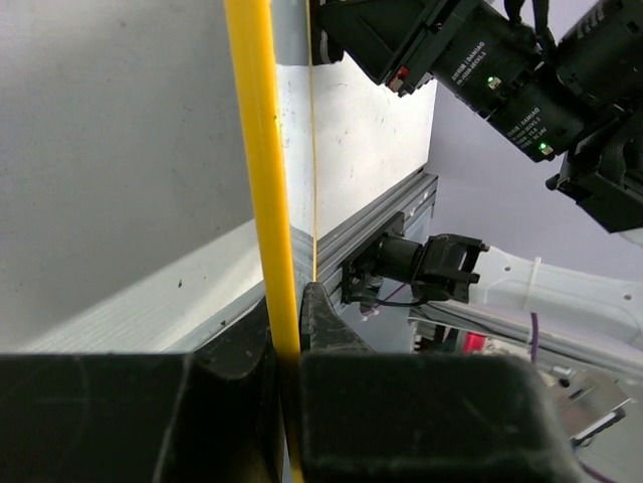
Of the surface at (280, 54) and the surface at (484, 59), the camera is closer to the surface at (484, 59).
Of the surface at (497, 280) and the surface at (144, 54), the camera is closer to the surface at (144, 54).
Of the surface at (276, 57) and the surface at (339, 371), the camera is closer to the surface at (339, 371).
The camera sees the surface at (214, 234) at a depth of 0.293 metres.
